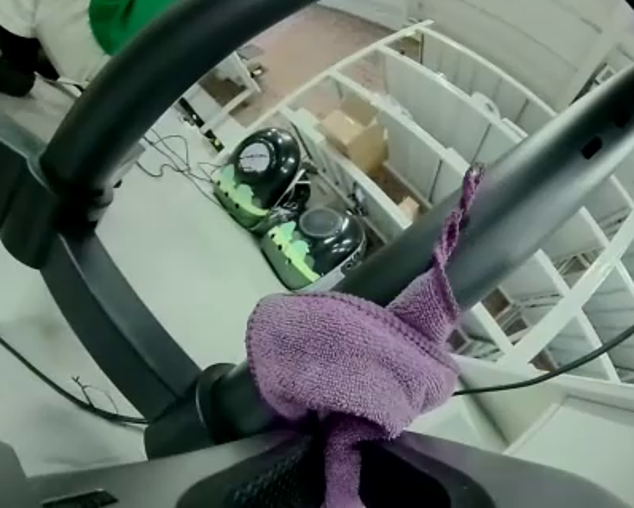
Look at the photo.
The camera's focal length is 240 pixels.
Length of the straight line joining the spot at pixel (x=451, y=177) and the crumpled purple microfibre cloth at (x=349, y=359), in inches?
55.6 inches.
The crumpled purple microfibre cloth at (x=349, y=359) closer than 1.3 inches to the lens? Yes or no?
No.
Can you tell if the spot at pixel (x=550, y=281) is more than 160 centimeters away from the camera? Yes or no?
No.
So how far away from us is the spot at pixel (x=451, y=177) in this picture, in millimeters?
1206 millimeters.
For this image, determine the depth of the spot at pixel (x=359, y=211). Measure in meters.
1.075 meters.
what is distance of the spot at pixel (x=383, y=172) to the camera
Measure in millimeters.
1883 millimeters.
